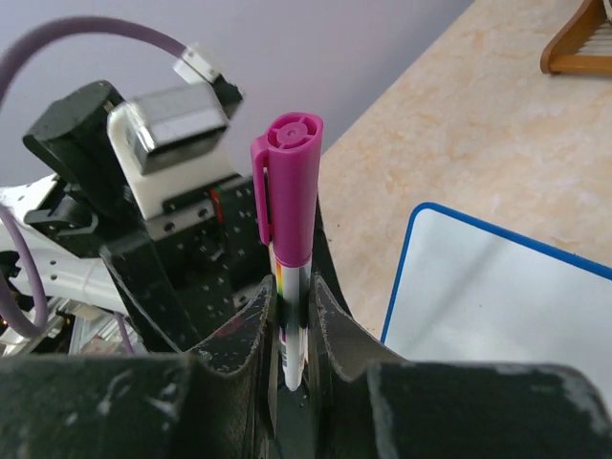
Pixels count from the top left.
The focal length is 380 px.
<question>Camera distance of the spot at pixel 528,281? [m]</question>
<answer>Depth: 0.244 metres.</answer>
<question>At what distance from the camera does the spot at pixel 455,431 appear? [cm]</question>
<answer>3.1 centimetres, roughly.</answer>
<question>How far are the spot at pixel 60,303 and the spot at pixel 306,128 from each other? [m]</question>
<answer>Looks like 1.376 metres.</answer>
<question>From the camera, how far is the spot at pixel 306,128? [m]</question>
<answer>Approximately 0.080 metres.</answer>
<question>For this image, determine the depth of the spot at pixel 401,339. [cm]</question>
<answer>Around 34.9 centimetres.</answer>
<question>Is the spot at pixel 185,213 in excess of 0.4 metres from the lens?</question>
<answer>no</answer>
